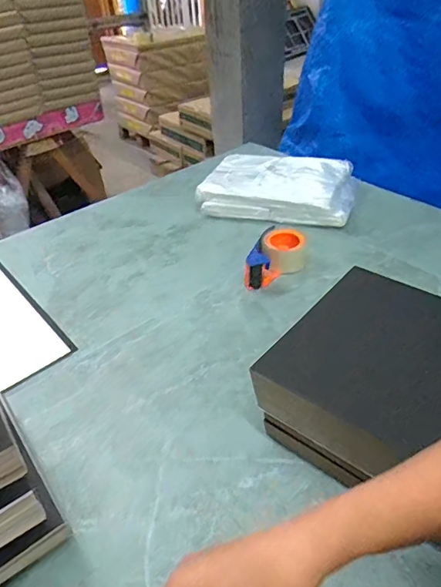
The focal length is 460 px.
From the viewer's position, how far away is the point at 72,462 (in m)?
0.60

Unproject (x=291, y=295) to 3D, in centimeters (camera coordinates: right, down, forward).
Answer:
(12.7, 0.3, 82.0)

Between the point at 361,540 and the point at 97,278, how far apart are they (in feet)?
2.49

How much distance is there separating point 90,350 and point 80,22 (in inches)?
68.10

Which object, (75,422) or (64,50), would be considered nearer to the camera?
(75,422)

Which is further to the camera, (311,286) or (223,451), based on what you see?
(311,286)

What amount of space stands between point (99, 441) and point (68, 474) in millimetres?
55

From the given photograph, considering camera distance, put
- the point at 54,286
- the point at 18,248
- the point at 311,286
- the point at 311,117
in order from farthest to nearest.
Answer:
the point at 311,117, the point at 18,248, the point at 54,286, the point at 311,286

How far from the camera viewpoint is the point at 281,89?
2.60 metres

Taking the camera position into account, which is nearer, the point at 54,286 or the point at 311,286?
the point at 311,286

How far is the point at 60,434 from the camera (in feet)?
2.07

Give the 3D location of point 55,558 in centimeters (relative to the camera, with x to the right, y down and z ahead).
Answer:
(-18.5, 29.8, 51.2)

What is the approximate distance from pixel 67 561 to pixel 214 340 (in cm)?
38.6

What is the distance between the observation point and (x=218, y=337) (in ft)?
2.57

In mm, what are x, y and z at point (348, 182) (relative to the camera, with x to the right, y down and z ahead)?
(302, -262, 1073)

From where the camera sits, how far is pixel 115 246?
1.01m

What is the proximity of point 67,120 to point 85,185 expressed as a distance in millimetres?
350

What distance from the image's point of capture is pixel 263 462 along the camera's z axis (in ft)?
1.91

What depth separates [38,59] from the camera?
6.126 ft

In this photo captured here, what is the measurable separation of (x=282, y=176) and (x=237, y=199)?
4.90 inches

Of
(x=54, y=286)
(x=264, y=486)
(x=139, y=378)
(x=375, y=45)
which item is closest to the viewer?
(x=264, y=486)

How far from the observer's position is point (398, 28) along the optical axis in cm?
131.8

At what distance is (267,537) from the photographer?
0.25 metres
